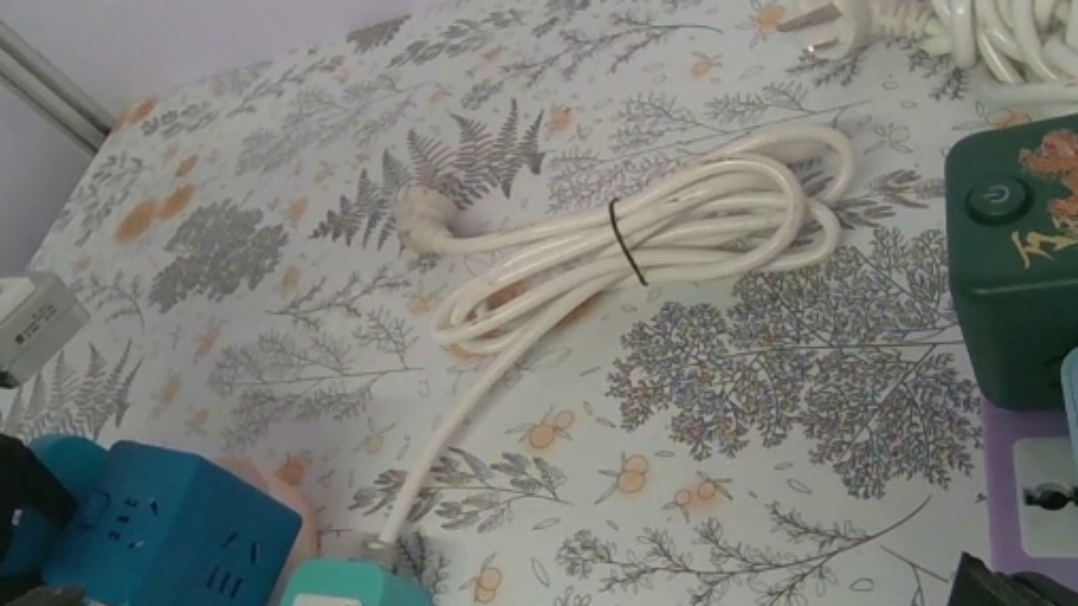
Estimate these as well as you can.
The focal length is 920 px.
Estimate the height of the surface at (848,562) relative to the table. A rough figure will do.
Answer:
0.00 m
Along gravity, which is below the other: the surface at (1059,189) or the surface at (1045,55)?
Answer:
the surface at (1045,55)
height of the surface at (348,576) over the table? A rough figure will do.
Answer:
0.03 m
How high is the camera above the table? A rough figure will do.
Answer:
0.29 m
